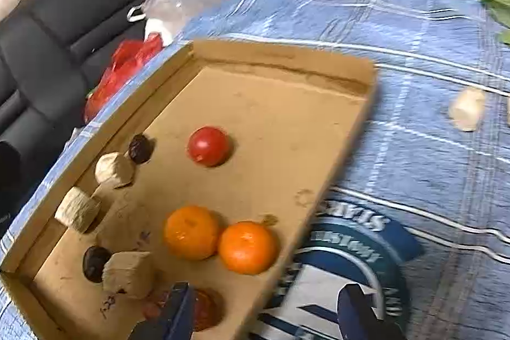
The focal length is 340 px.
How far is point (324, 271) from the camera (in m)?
0.21
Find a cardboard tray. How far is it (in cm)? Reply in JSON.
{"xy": [292, 107], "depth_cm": 28.6}
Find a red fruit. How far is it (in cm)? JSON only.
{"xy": [209, 147], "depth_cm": 25.1}
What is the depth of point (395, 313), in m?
0.18
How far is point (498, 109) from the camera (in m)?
0.23
